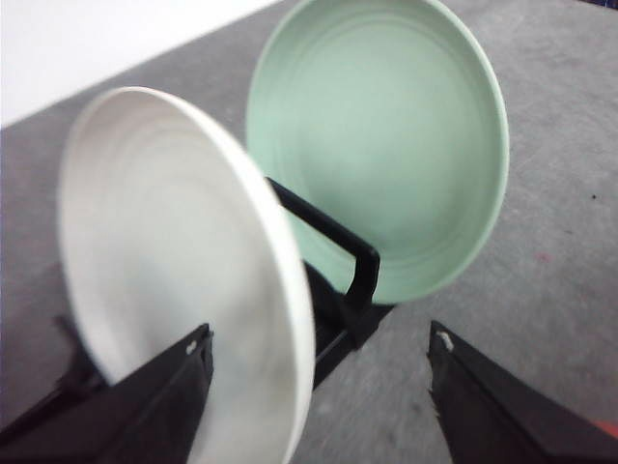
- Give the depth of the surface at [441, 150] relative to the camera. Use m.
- 0.270 m
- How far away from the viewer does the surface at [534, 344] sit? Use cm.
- 30.4 cm
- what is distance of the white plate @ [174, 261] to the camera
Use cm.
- 24.7 cm
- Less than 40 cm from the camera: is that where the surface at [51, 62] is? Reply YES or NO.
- NO
